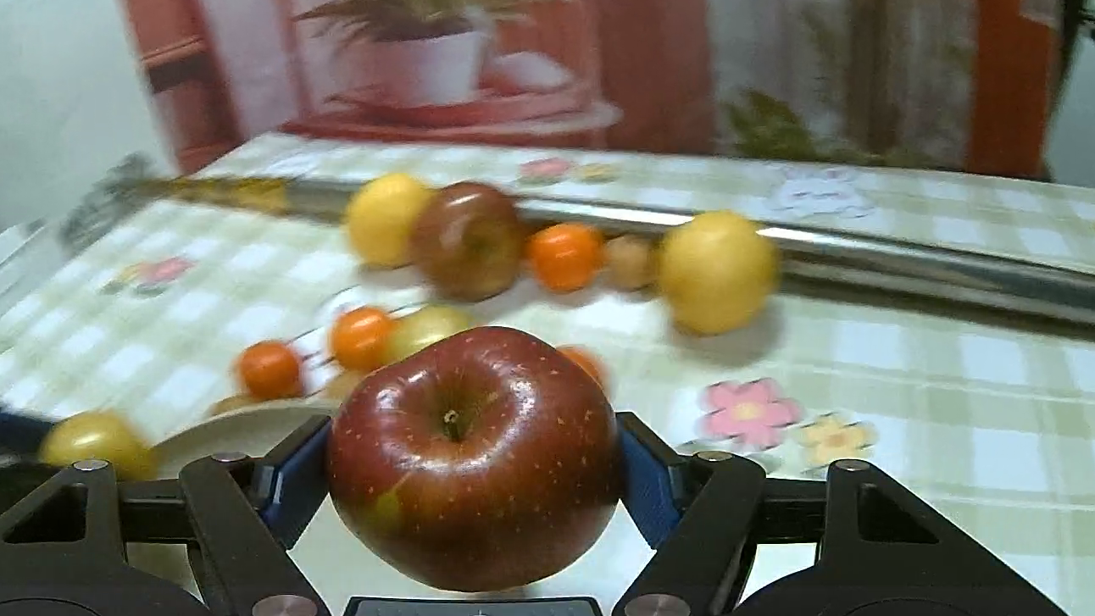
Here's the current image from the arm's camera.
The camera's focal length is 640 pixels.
The real width of the apple at x=475, y=455 is roughly 6 cm.
